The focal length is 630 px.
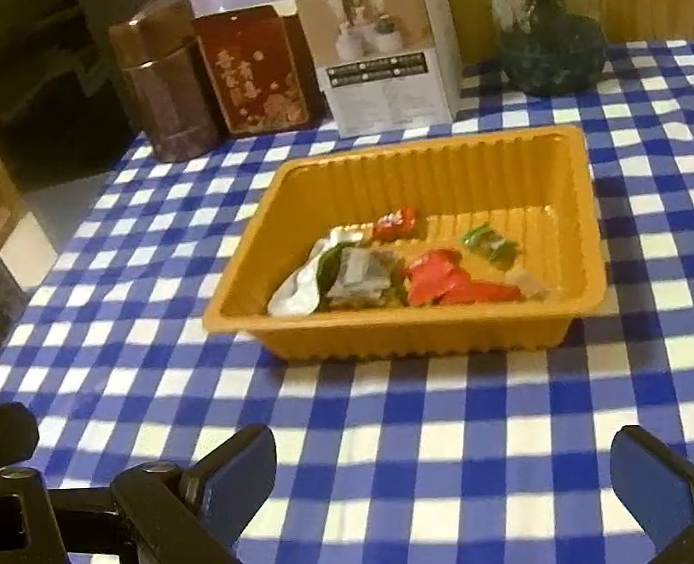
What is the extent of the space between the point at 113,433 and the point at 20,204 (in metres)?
1.404

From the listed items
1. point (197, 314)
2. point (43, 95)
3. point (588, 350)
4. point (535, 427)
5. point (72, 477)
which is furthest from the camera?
point (43, 95)

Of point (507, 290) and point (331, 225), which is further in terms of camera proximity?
point (331, 225)

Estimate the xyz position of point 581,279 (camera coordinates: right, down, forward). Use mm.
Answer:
(148, -2, 386)

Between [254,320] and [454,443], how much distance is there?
156mm

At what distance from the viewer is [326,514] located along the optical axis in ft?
1.233

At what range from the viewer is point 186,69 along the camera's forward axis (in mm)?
723

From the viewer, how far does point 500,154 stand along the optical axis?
516 mm

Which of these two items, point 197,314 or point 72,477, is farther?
point 197,314

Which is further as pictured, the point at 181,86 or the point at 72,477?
the point at 181,86

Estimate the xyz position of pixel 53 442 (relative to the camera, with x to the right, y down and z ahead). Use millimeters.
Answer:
(-248, 130, 481)

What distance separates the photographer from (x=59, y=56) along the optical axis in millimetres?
914

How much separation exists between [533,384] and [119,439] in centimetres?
31.2

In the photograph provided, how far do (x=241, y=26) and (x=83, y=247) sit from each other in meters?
0.304

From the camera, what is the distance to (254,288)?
492 millimetres

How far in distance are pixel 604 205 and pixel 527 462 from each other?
0.258 meters

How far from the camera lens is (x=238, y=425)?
1.476 feet

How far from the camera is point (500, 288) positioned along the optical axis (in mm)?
432

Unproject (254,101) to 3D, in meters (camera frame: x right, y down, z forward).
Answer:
(-0.114, -0.213, 0.740)

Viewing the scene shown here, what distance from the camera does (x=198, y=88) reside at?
744 mm

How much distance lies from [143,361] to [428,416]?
257 millimetres

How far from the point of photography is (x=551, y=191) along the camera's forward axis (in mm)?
518

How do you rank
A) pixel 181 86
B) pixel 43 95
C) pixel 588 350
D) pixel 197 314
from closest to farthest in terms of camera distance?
pixel 588 350 → pixel 197 314 → pixel 181 86 → pixel 43 95
